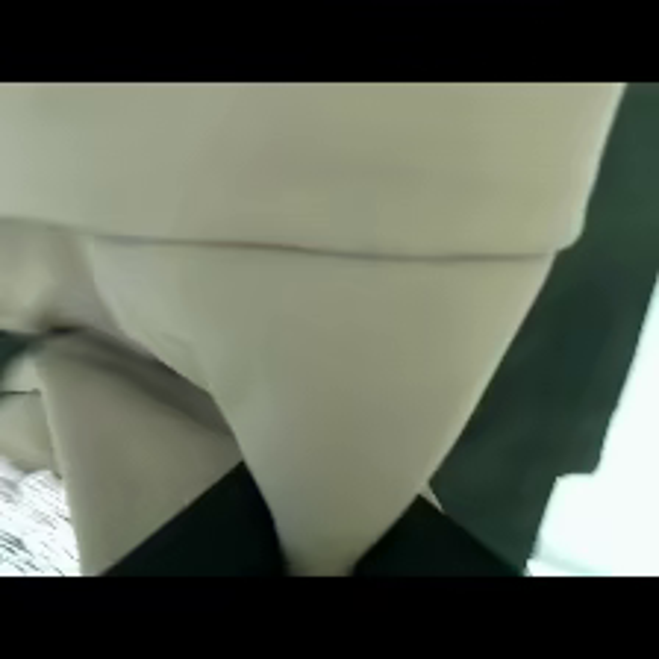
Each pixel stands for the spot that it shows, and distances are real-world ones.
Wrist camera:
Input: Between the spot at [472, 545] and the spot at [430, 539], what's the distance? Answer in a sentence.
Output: As the crow flies, the spot at [472, 545] to the spot at [430, 539] is 8 mm.
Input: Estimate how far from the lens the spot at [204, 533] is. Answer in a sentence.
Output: From where the picture was taken, the spot at [204, 533] is about 113 mm away.
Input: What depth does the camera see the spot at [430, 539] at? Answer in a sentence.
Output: The camera is separated from the spot at [430, 539] by 112 mm.
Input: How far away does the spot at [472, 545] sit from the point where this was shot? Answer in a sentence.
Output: The camera sees the spot at [472, 545] at a depth of 107 mm.
